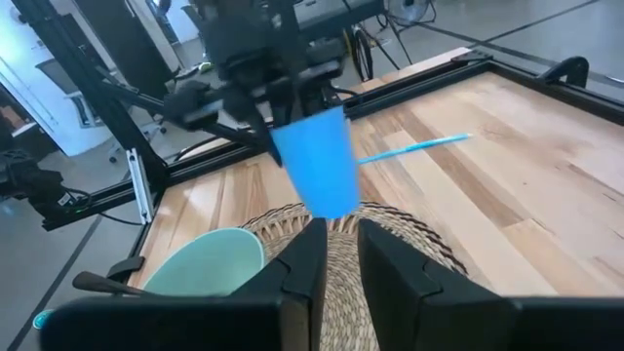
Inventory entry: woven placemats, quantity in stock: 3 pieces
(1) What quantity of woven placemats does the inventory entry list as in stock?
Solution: The entry lists 3 pieces in stock.
(2) Judge whether the surface at (47,110) lies more than 830 centimeters away from the camera. Reply YES or NO.
Solution: NO
(3) If you measured from the camera, would the thin blue utensil seen at (414,147) or the surface at (517,174) be closer?
Solution: the surface at (517,174)
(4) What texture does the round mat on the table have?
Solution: A woven, wicker-like texture
(5) Which is the more faraway one, the surface at (567,86) or the surface at (586,292)?
Solution: the surface at (567,86)
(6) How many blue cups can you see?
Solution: One blue cup
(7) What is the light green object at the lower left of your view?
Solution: It is a light green bowl lying tilted towards you.
